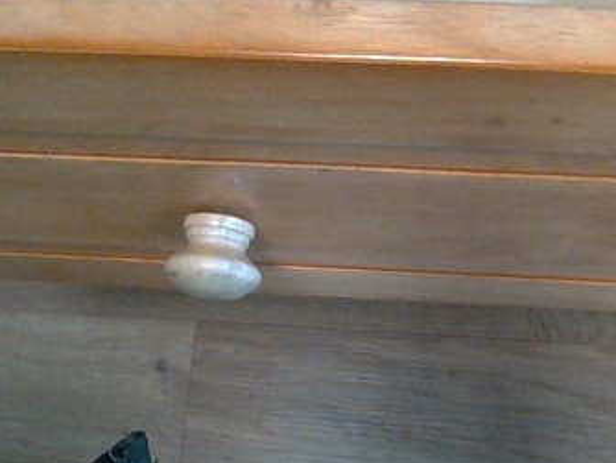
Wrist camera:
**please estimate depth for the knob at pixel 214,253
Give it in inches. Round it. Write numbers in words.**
eight inches

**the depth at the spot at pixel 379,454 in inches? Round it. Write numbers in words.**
nineteen inches

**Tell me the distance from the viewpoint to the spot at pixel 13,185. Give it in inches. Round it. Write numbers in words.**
eight inches

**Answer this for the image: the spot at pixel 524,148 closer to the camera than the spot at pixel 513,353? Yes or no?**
yes

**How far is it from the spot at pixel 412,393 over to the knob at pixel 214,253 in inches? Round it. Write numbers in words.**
fourteen inches

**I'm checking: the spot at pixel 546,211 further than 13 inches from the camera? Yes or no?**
no

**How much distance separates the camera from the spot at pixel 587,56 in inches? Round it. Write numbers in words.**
five inches

